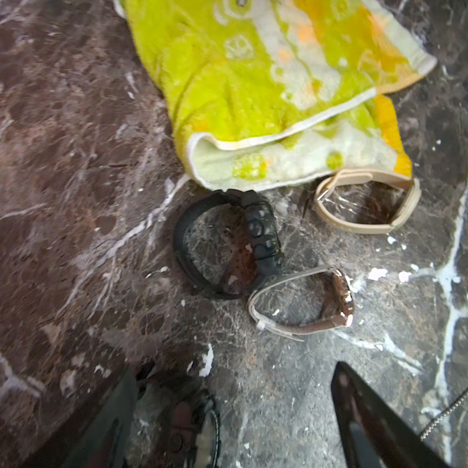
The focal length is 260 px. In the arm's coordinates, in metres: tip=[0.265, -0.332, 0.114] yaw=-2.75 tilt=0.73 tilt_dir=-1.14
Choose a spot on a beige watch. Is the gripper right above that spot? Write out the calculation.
Beige watch: at (348, 176)
Going straight down, the gripper lands at: (237, 337)
Gap right in the picture ≈ 0.087 m
Gap up in the picture ≈ 0.112 m
Picture right, in the arm's axes = (cos(yaw), sin(yaw)) = (cos(-2.75), sin(-2.75)) = (-0.924, -0.382)
Picture up, in the arm's axes = (-sin(yaw), cos(yaw)) = (0.382, -0.924)
Move = gap right × picture right + gap up × picture up = 0.087 × (-0.924, -0.382) + 0.112 × (0.382, -0.924) = (-0.038, -0.137) m
Target = tip + move = (0.265, -0.332) + (-0.038, -0.137) = (0.227, -0.469) m
Distance to move = √((-0.038)² + (-0.137)²) = 0.142 m
Lined up (within 0.02 m)? 0.142 ≥ 0.02, so no
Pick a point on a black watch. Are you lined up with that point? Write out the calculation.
Black watch: at (260, 217)
Going straight down, the gripper lands at: (237, 337)
Gap right in the picture ≈ 0.015 m
Gap up in the picture ≈ 0.073 m
Picture right, in the arm's axes = (cos(yaw), sin(yaw)) = (cos(-2.75), sin(-2.75)) = (-0.924, -0.382)
Picture up, in the arm's axes = (-sin(yaw), cos(yaw)) = (0.382, -0.924)
Move = gap right × picture right + gap up × picture up = 0.015 × (-0.924, -0.382) + 0.073 × (0.382, -0.924) = (0.014, -0.073) m
Target = tip + move = (0.265, -0.332) + (0.014, -0.073) = (0.279, -0.405) m
Distance to move = √(0.014² + (-0.073)²) = 0.074 m
Lined up (within 0.02 m)? 0.074 ≥ 0.02, so no
